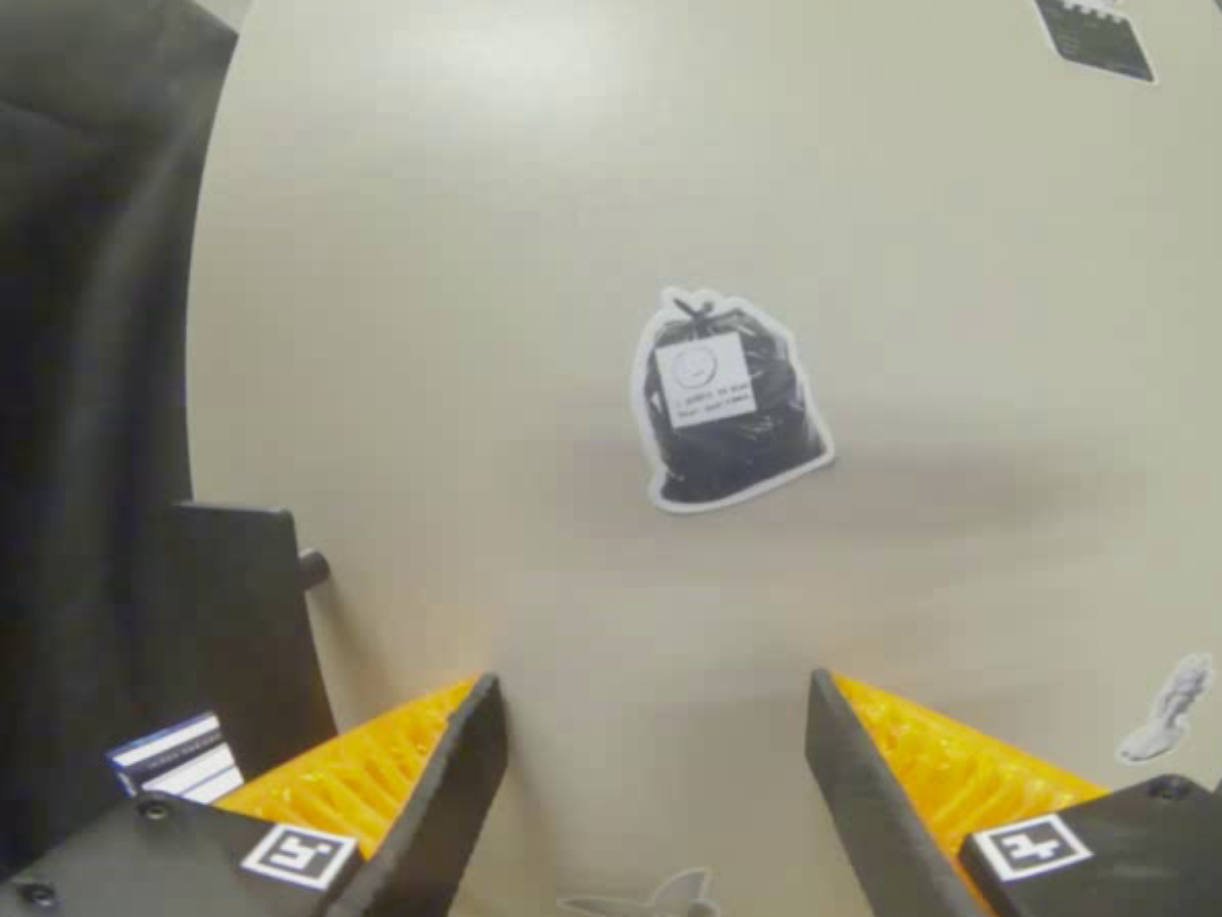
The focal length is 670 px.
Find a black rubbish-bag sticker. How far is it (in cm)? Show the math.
Location: (731, 424)
Endpoints: (638, 420), (799, 360)
Size in pixels = √((799 - 638)² + (420 - 360)²) = 172 px
Actual size ≈ 3.8 cm
Distance = focal length · actual size / size in pixels = 670 · 3.8 / 172 = 14.8 cm
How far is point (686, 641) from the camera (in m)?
0.14
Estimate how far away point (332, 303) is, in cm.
13.9
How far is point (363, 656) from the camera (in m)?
0.14
